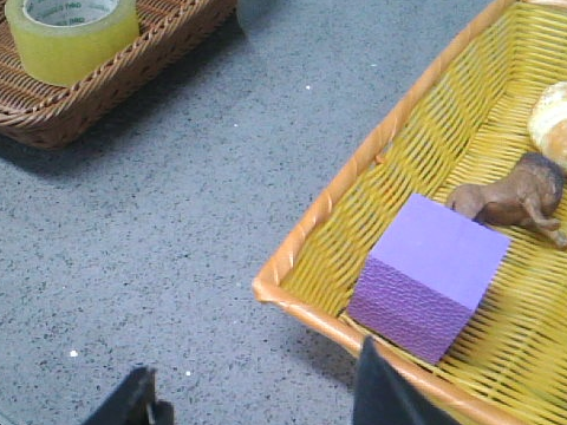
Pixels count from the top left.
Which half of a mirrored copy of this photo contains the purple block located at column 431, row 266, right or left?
left
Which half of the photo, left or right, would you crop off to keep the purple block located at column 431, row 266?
left
